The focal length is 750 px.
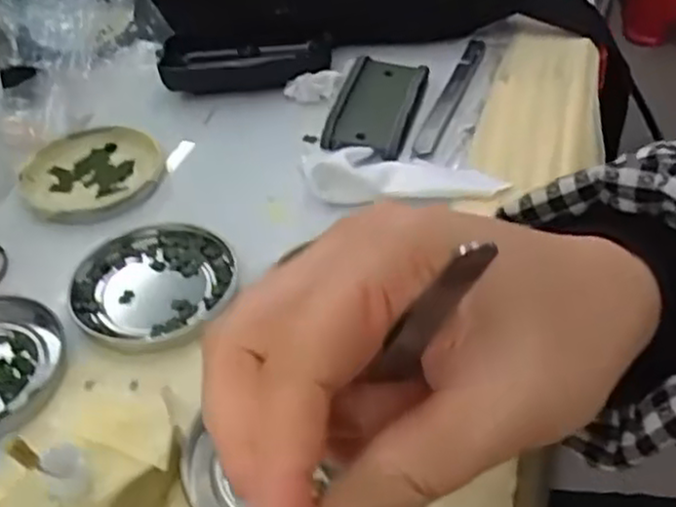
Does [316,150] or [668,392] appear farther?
[316,150]

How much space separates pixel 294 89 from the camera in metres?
0.47

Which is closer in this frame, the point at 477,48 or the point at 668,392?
the point at 668,392

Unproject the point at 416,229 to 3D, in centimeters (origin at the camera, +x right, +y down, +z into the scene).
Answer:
(1.8, -0.6, 17.6)

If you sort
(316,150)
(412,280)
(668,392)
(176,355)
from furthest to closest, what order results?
(316,150) → (176,355) → (668,392) → (412,280)

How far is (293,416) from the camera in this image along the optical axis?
0.16 metres

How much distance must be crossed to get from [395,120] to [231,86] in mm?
118

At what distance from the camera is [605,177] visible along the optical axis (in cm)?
23.0

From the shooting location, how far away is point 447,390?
0.577 feet

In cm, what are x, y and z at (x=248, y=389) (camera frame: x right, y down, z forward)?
(-2.1, 3.2, 17.5)

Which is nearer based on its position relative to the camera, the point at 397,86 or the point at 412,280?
the point at 412,280

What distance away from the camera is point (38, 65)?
48.1 cm

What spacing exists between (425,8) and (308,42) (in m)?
0.10

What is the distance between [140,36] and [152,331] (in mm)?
286

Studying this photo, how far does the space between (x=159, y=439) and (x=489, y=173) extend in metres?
0.23

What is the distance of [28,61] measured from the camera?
48.2 cm

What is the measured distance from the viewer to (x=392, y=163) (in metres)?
0.40

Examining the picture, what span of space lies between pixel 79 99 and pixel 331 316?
0.38 meters

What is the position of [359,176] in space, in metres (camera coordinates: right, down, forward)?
(0.011, -0.039, 0.383)

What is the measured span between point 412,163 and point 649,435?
0.22 m

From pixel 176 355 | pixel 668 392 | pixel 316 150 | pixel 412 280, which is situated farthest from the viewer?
pixel 316 150

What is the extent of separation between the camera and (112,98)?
0.49m

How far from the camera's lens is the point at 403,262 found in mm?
172
